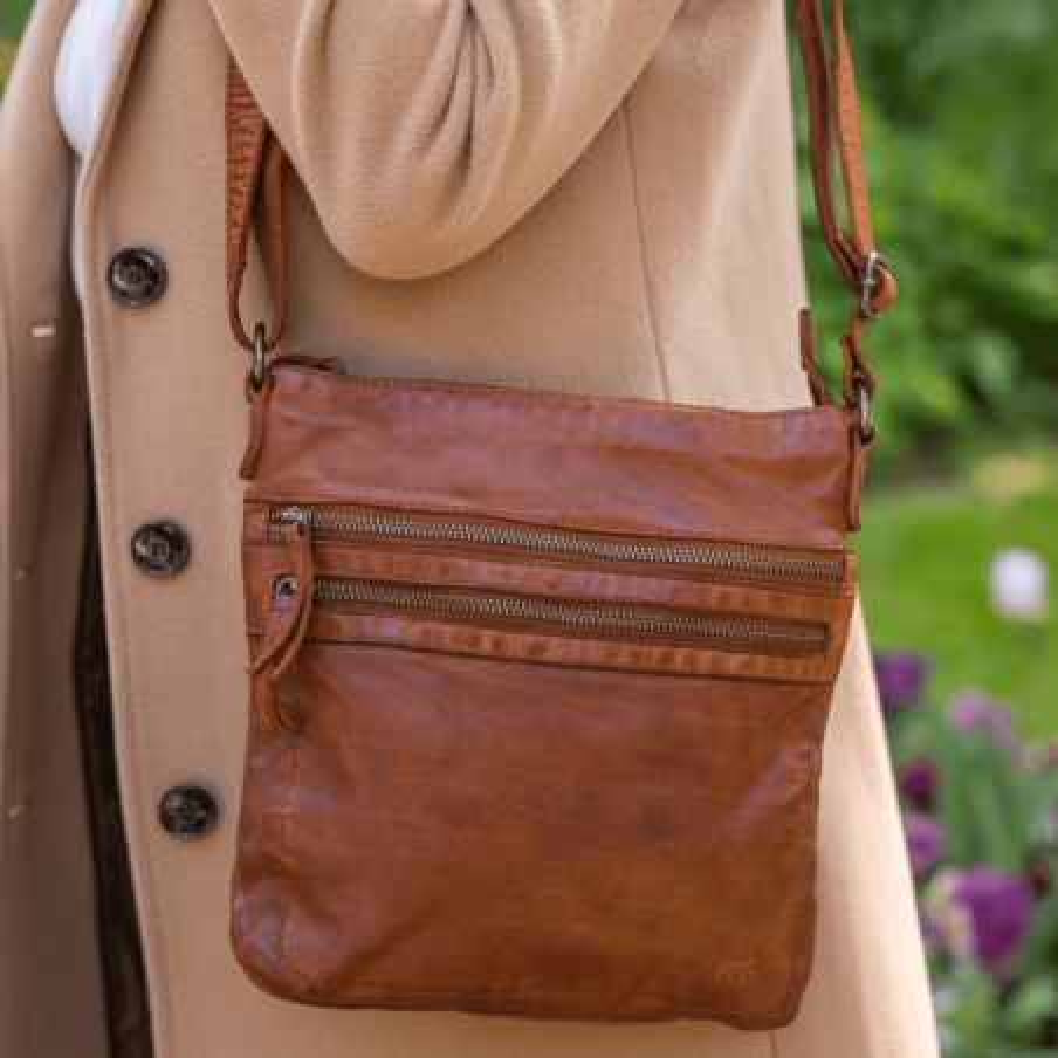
### Say whether the point at column 45, row 525 sits closer to the lens than the brass zipper at column 560, row 541 does. (Y/N)
N

### What is the distance between the camera and the point at column 216, row 455 in inches? No need to be exact.
33

### distance camera the strap buckle at column 871, row 284
Answer in inches. No need to be exact.
32

### Not the pixel distance, the real one: how far is the point at column 45, row 525 from the brass zipper at column 560, row 541 in inches? No need to be exact.
12

### how far away is the strap buckle at column 871, row 284 from the point at column 216, row 455
Answer in inches. No need to be exact.
12

